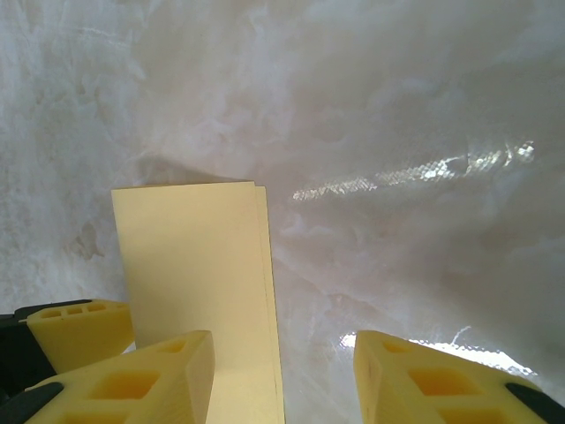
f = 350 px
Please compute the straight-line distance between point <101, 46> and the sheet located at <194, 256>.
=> Measured in 3D, the distance from point <101, 46> to the sheet located at <194, 256> is 137 mm.
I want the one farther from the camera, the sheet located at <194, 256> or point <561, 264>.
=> In terms of distance to the camera, between the sheet located at <194, 256> and point <561, 264> the larger belongs to the sheet located at <194, 256>.
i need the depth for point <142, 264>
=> The z-distance from the camera to point <142, 264> is 162 mm.
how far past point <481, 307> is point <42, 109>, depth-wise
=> The range offset of point <42, 109> beyond point <481, 307> is 166 mm.
